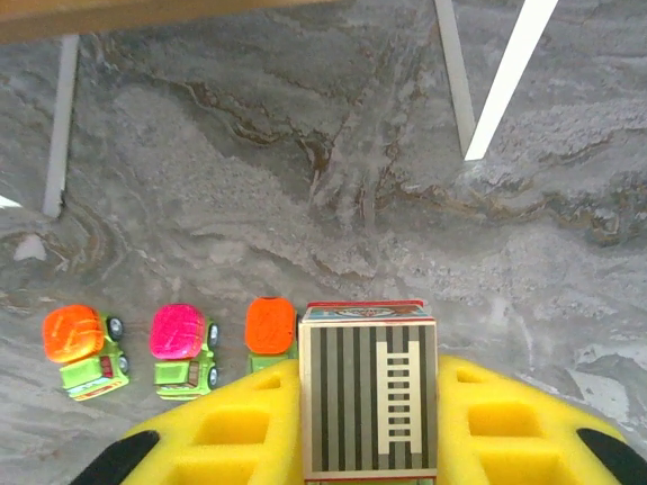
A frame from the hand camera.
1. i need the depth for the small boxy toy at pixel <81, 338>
Approximately 23.3 cm
